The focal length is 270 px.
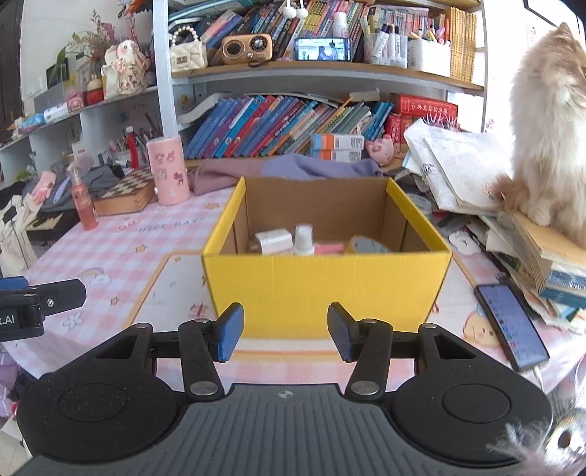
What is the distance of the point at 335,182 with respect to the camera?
0.413 m

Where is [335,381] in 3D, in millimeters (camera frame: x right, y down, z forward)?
(53, 140, 251)

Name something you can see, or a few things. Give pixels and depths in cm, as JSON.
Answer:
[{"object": "yellow box", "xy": [326, 289], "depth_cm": 25.2}, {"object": "phone", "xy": [511, 326], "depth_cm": 26.0}, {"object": "small white carton", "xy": [274, 240], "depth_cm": 41.8}, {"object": "white-capped bottle", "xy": [304, 240], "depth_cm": 26.7}]

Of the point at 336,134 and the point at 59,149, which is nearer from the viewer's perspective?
the point at 336,134

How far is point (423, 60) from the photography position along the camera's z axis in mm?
529

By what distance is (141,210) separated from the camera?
1.992ft

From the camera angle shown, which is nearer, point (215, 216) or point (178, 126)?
point (215, 216)

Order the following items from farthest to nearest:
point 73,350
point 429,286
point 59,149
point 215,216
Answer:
point 59,149
point 215,216
point 73,350
point 429,286

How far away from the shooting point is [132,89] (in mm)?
634

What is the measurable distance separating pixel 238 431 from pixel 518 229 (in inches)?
20.06

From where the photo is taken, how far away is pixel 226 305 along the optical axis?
271 millimetres

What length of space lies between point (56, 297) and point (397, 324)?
318 millimetres

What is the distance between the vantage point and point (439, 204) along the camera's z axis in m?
0.450

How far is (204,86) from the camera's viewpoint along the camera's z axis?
871 mm

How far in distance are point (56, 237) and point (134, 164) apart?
34.3 cm

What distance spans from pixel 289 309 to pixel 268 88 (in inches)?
32.47

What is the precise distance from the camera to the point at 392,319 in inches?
10.92

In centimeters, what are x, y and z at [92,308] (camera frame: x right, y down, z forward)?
(-28.9, 9.8, 33.1)
